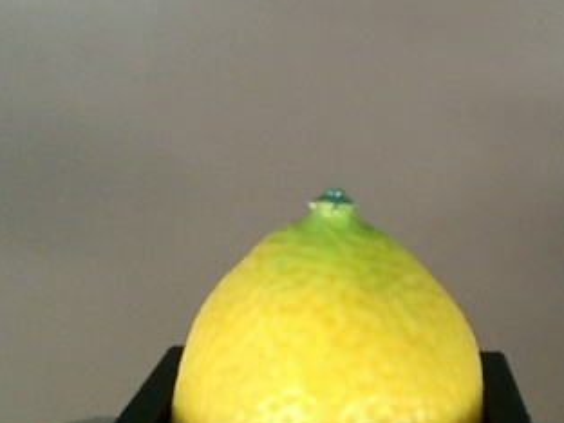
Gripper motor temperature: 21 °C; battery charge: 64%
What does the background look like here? A plain, blurry grayish-brown surface
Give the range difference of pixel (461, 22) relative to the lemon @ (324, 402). Just about 30.5 centimetres.
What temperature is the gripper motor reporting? 21 °C
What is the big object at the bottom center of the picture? It looks like a lemon, with its lower part cut off by the edge of the picture.
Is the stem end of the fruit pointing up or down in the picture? The stem end is pointing up.
